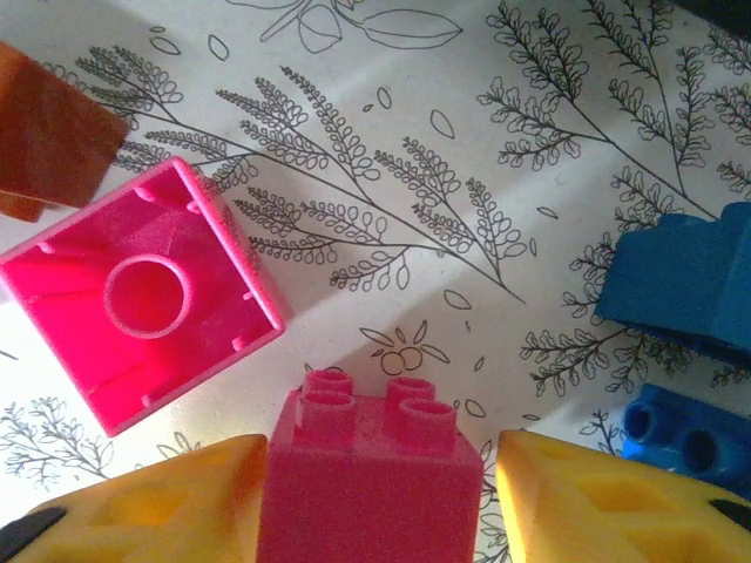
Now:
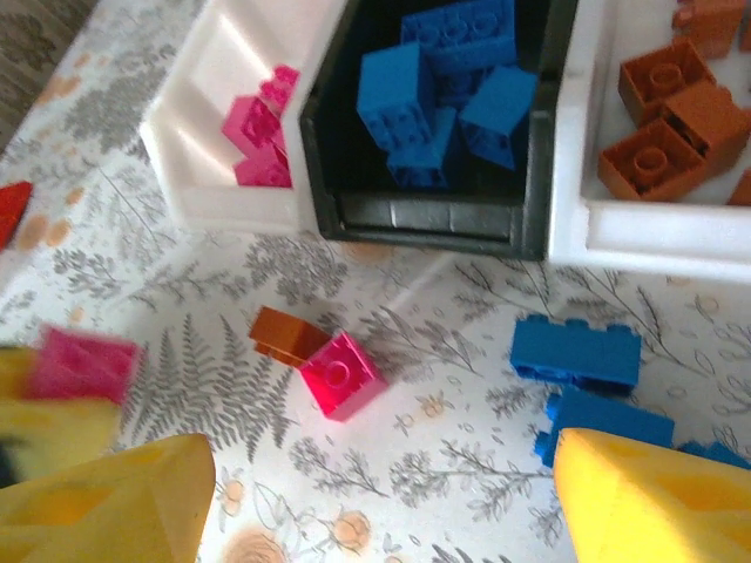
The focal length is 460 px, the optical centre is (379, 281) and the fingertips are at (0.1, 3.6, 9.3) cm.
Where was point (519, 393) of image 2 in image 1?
[590, 350]
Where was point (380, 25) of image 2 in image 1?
out of view
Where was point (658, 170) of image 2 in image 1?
out of view
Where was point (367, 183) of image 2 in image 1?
out of view
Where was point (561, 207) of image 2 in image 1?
out of view
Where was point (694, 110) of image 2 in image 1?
out of view
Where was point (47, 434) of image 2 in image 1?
out of view
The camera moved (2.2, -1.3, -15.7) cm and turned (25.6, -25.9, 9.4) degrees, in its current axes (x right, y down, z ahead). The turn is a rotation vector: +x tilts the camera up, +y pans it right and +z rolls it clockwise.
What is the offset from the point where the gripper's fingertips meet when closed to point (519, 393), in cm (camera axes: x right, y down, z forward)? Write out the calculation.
Match in image 1: (590, 350)
Lens distortion: small
Corrected for the turn = (590, 350) rotated by (-25.6, 25.9, -9.4) degrees = (1094, 608)
Parallax in x = 1094 − 519 = 575 px
Pixels from centre = 1094 − 379 = 715 px
Depth = (focal length × move right − pixels from centre × move ahead) ÷ parallax = (460 × 2.2 − 715 × (-15.7)) ÷ 575 = (1012 − (-11225.5)) ÷ 575 = 12237.5 ÷ 575 = 21.3 cm
Right of the camera = (x − centre x) × depth ÷ focal length = (519 − 379) × 21.3 ÷ 460 = 6.5 cm
Down from the camera = (y − centre y) × depth ÷ focal length = (393 − 281) × 21.3 ÷ 460 = 5.2 cm
Offset = (right, down, depth) − fingertips = (6.5, 5.2, 21.3) − (0.1, 3.6, 9.3) = (6.4, 1.6, 12.0) cm
Between the fingers? no
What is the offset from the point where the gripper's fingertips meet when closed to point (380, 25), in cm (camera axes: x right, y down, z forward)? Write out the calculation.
Match in image 1: out of view, so can't triangulate
Depth ≈ 26.0 cm
Right of the camera = (x − centre x) × depth ÷ focal length = (380 − 379) × 26.0 ÷ 460 = 0.1 cm
Down from the camera = (y − centre y) × depth ÷ focal length = (25 − 281) × 26.0 ÷ 460 = -14.5 cm
Offset = (right, down, depth) − fingertips = (0.1, -14.5, 26.0) − (0.1, 3.6, 9.3) = (0.0, -18.1, 16.7) cm
Between the fingers? no
